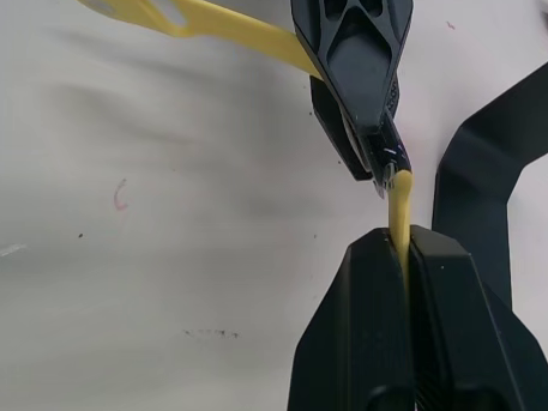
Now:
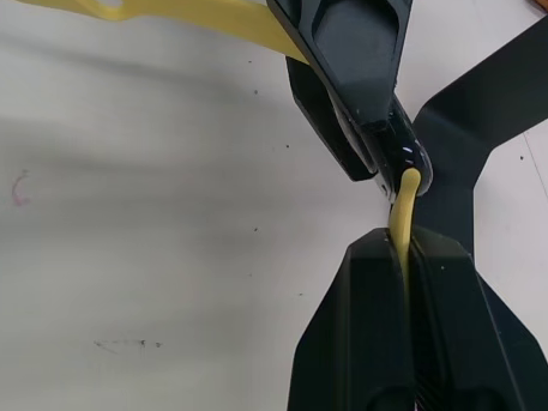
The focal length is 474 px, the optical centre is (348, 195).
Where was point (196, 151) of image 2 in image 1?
[262, 166]
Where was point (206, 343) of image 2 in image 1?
[276, 336]
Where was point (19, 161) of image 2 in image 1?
[119, 172]
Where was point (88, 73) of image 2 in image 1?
[171, 97]
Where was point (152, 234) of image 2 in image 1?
[228, 237]
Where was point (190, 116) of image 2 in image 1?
[255, 135]
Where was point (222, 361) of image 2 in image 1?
[290, 352]
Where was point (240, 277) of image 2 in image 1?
[303, 278]
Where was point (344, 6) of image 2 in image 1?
moved
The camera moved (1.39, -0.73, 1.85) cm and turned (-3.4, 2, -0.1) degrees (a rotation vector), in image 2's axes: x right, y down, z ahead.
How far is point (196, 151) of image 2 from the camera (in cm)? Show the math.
Same point in image 1: (262, 166)
Lens distortion: small
Corrected for the turn = (262, 166) rotated by (3.4, -2, 0.1) degrees = (244, 137)
Parallax in x = 244 - 196 = 48 px
Pixels from centre = 244 - 348 = -104 px
Depth = (focal length × move right - pixels from centre × move ahead) / parallax = (474 × 1.39 - (-104) × 1.85) / 48 = (658.86 - (-192.4)) / 48 = 851.26 / 48 = 17.7 cm
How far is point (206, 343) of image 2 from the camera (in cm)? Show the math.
Same point in image 1: (276, 336)
Lens distortion: small
Corrected for the turn = (276, 336) rotated by (3.4, -2, 0.1) degrees = (260, 306)
Parallax in x = 260 - 206 = 54 px
Pixels from centre = 260 - 348 = -88 px
Depth = (focal length × move right - pixels from centre × move ahead) / parallax = (474 × 1.39 - (-88) × 1.85) / 54 = (658.86 - (-162.8)) / 54 = 821.66 / 54 = 15.2 cm
